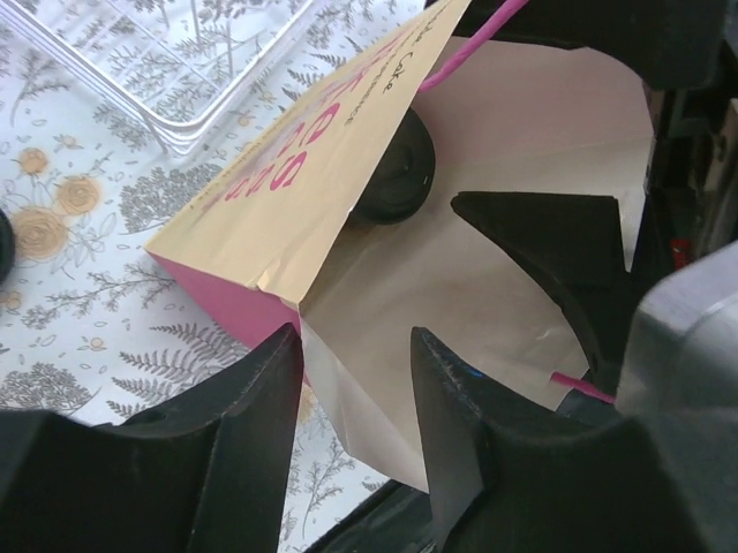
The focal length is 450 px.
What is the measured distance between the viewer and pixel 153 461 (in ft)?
0.148

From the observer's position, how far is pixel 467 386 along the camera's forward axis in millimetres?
92

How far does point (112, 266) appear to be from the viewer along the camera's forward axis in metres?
0.353

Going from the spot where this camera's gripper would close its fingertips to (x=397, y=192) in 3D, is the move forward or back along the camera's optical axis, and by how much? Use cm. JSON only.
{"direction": "forward", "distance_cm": 17.4}

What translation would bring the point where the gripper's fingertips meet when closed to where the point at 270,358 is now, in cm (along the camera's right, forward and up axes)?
(-2.0, -4.0, -0.1)

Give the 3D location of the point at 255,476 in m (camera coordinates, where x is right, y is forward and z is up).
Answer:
(-0.019, 0.084, -0.036)

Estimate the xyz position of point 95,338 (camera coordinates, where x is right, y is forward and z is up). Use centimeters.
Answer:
(-20.4, 34.5, -4.4)

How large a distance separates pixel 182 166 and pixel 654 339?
1.227 ft

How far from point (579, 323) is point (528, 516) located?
0.140 metres

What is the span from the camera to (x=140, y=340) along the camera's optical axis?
35.6 centimetres

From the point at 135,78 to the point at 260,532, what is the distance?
391mm

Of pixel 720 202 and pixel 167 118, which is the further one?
pixel 167 118

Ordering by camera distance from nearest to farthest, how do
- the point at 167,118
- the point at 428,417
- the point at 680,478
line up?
the point at 680,478
the point at 428,417
the point at 167,118

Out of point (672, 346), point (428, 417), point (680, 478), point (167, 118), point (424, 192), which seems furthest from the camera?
point (167, 118)

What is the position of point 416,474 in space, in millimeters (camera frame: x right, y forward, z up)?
(23, 183, -78)

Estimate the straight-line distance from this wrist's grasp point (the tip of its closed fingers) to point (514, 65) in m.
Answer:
0.198

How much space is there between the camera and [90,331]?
1.129 ft

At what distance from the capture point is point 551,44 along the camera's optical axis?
0.138 m

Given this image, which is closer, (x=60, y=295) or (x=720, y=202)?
(x=720, y=202)

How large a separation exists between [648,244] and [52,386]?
386 millimetres

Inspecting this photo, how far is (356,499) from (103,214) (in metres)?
0.324

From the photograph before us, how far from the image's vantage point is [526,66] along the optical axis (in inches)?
9.89

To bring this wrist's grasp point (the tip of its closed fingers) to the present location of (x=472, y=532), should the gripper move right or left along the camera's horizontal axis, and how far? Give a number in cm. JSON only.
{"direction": "right", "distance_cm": 1.9}

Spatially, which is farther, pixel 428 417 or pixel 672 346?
pixel 428 417

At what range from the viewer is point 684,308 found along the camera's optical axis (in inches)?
2.93

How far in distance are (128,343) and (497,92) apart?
1.059ft

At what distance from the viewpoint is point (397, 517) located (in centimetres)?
41.8
